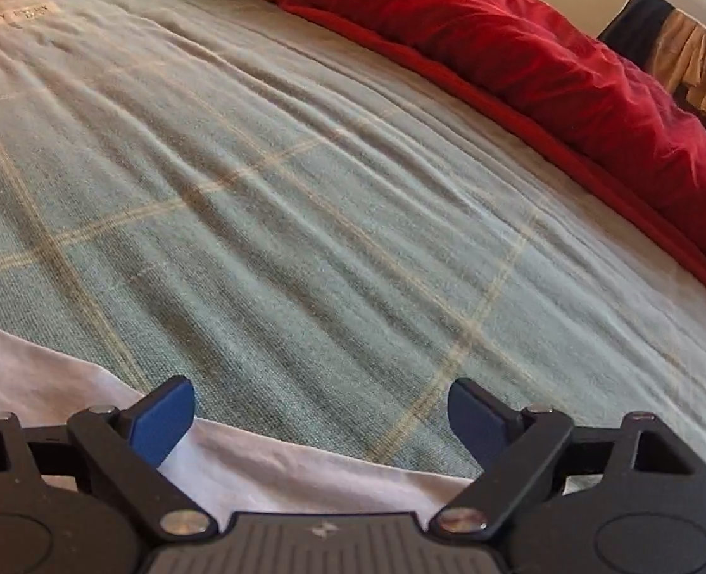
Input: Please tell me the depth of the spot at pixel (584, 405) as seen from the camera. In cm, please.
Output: 23.5 centimeters.
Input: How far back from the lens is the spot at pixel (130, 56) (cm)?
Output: 34.3 centimeters.
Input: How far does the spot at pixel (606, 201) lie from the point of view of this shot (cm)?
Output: 46.7 centimeters.
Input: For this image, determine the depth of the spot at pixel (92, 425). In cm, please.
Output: 8.5 centimeters.
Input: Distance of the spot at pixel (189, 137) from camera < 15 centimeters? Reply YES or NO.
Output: NO.
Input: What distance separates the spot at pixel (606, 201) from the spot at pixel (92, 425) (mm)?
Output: 524 millimeters.
